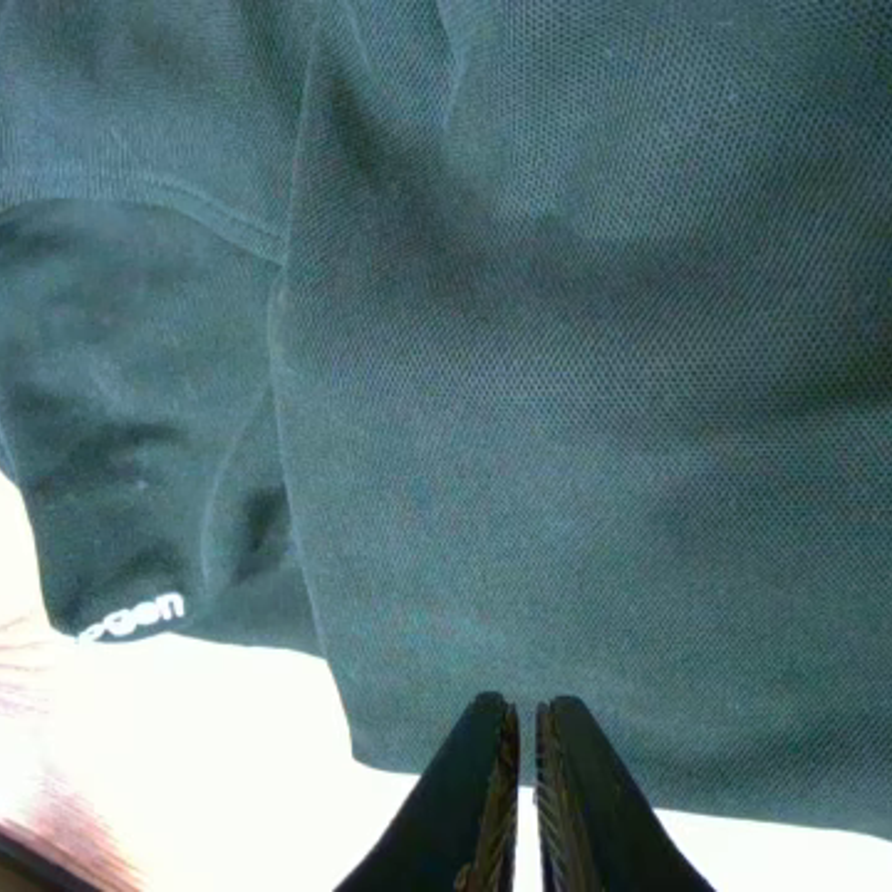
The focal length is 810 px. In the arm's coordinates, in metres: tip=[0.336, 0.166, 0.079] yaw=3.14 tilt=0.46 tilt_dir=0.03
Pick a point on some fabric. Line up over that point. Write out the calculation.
Fabric: pixel (647, 358)
Where the gripper would land: (675, 509)
Offset right in the image ~ -0.008 m
Offset up in the image ~ 0.027 m
Image right, in the arm's axes = (cos(yaw), sin(yaw)) = (cos(3.14), sin(3.14)) = (-1.000, 0.002)
Image up, in the arm's axes = (-sin(yaw), cos(yaw)) = (-0.002, -1.000)
Move = offset right * image right + offset up * image up = -0.008 * (-1.000, 0.002) + 0.027 * (-0.002, -1.000) = (0.008, -0.027) m
New position = tip + move = (0.336, 0.166) + (0.008, -0.027) = (0.344, 0.139) m
Distance to move = sqrt(0.008**2 + (-0.027)**2) = 0.028 m
Lined up already (within 0.02 m)? 0.028 >= 0.02, so no
